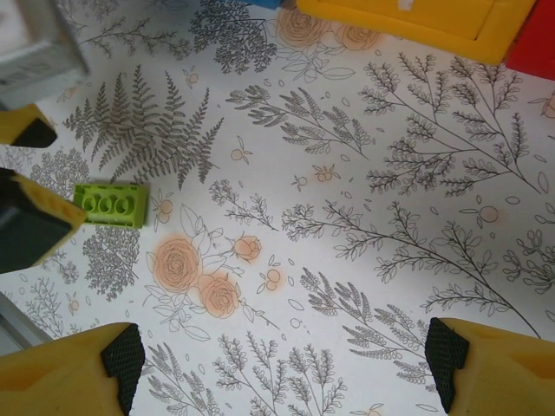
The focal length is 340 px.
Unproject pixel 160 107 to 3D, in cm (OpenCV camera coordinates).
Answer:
(-9.3, -7.9, 26.4)

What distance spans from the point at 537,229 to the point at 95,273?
29.9cm

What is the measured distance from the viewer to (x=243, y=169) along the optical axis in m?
0.236

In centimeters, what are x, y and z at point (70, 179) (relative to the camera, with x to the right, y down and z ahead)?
(-17.9, -2.4, 28.6)

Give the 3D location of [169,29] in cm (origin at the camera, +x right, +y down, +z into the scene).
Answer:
(-8.9, -14.4, 27.0)

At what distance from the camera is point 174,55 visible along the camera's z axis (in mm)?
266

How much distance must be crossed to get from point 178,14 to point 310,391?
29.3cm

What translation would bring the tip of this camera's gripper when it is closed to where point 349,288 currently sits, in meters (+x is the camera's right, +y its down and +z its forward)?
(0.040, 0.013, 0.111)

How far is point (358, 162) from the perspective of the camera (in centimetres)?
21.1

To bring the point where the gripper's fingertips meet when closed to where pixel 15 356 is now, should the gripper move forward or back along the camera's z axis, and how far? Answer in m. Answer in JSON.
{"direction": "back", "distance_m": 0.022}

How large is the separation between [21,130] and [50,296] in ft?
0.467

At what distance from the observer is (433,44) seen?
17.9 cm

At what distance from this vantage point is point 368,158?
0.209m

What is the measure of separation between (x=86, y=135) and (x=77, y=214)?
0.120 m

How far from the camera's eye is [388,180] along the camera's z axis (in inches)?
8.03

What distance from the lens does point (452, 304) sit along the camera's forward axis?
18.6 centimetres

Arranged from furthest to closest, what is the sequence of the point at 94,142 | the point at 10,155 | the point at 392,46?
the point at 10,155, the point at 94,142, the point at 392,46

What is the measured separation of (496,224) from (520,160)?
0.037 m

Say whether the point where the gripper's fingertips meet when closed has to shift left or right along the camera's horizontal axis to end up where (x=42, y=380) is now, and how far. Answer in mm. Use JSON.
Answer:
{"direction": "left", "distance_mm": 46}

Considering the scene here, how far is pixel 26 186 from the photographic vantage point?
16.1 centimetres

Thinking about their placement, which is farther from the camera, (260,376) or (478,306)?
(260,376)

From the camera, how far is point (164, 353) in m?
0.240

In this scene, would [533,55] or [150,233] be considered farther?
[150,233]

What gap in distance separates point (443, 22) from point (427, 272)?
133 millimetres

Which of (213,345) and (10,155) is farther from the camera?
(10,155)

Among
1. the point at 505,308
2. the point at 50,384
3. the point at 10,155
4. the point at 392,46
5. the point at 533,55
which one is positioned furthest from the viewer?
the point at 10,155

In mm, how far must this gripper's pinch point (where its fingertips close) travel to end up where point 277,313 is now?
128
